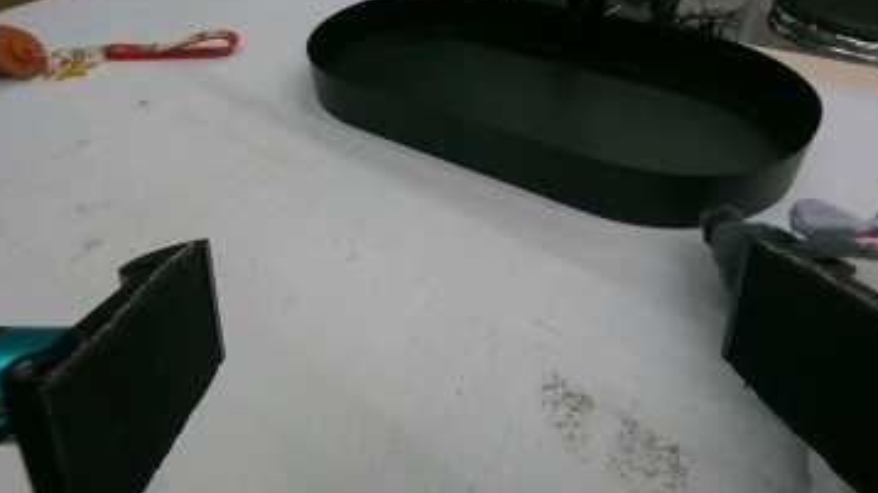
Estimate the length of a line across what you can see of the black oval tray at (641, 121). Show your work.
Real size ≈ 28.1 cm
Edge pixels: (306, 49), (800, 159)
Size in the image = √((800 - 306)² + (159 - 49)²) = 506 px
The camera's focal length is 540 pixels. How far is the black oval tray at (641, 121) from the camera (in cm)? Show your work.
Distance = focal length · real size / size in the image = 540 · 28.1 / 506 = 30.0 cm
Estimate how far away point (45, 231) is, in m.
0.262
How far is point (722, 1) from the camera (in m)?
1.789
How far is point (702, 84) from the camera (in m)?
0.322
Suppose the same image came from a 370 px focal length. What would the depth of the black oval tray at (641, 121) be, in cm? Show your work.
Distance = focal length · real size / size in the image = 370 · 28.1 / 506 = 20.5 cm
